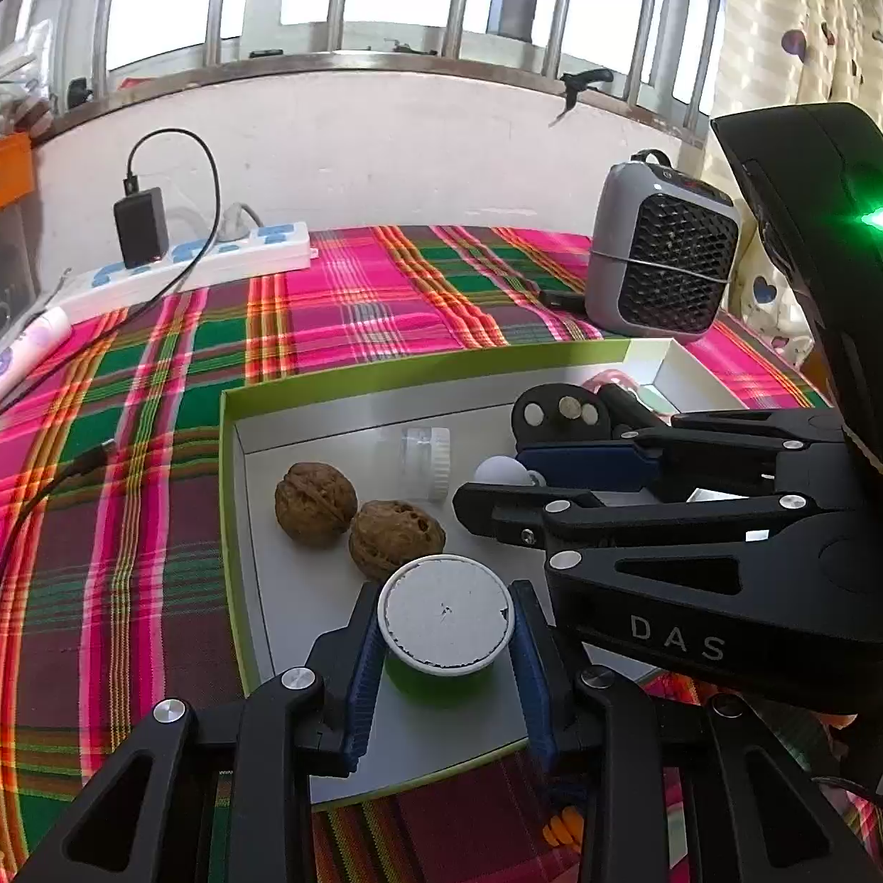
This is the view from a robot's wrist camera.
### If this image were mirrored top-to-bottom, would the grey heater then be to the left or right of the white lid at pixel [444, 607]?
right

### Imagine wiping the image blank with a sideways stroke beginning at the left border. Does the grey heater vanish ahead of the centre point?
no

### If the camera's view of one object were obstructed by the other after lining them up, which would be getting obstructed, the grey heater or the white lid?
the grey heater

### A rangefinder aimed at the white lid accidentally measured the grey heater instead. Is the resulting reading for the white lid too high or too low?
too high

